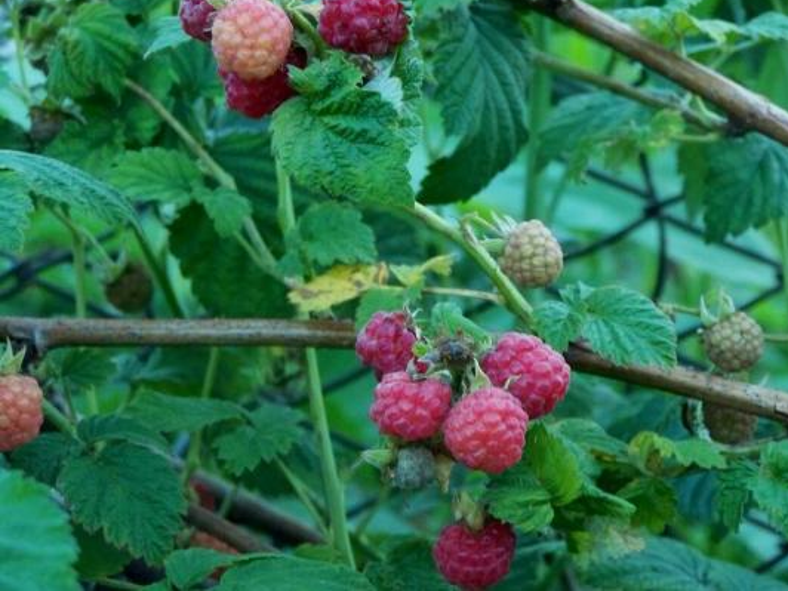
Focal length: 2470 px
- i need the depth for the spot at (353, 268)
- 56.5 cm.
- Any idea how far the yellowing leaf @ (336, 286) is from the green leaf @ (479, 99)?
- 9.4 cm.
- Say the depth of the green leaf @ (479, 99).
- 63.3 cm.
